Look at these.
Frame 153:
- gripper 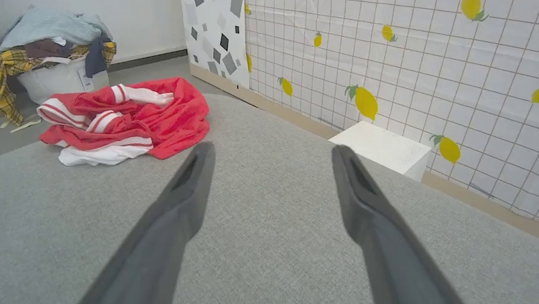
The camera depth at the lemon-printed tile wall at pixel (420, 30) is 0.716 m.
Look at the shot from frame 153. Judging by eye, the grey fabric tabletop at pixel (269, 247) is 0.266 m from the camera.
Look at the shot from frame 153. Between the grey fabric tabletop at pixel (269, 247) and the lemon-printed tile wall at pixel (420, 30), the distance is 0.701 m.
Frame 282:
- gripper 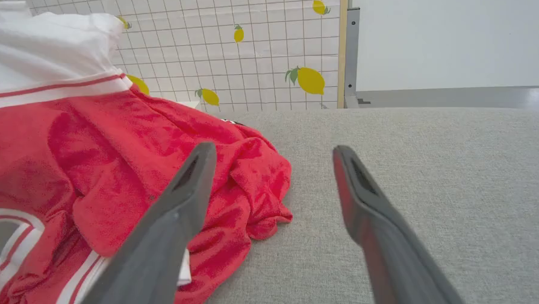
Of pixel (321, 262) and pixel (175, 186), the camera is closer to pixel (175, 186).
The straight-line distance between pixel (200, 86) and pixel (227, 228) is 0.820 m.
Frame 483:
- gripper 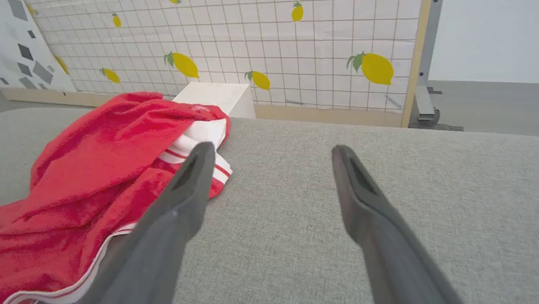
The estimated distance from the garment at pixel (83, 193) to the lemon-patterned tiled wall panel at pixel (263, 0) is 0.667 m.
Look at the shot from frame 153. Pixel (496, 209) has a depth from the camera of 0.757 m.
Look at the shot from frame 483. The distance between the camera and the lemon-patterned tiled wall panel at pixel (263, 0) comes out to 0.739 m.
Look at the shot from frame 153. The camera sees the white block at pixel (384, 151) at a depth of 0.811 m.
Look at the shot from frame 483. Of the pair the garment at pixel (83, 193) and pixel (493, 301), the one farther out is the garment at pixel (83, 193).
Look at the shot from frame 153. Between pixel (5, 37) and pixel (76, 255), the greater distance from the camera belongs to pixel (5, 37).
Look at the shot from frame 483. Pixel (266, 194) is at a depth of 0.280 m.
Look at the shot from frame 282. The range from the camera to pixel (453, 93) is 1.054 m.
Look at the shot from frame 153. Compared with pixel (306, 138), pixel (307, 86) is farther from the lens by 0.625 m.
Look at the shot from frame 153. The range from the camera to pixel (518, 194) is 0.707 m.
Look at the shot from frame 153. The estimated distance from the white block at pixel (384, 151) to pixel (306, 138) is 0.450 m.
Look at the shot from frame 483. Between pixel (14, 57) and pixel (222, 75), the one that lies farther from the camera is pixel (14, 57).
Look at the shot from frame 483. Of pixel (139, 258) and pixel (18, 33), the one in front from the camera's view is pixel (139, 258).
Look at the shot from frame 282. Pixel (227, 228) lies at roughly 0.219 m from the camera.
